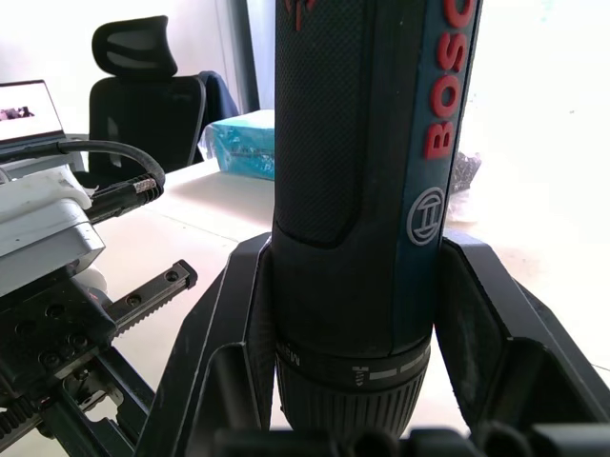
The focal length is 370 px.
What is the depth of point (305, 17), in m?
0.061
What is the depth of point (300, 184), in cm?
6.9
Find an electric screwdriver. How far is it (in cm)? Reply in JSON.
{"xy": [374, 71], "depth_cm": 5.8}
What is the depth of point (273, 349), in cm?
8.3
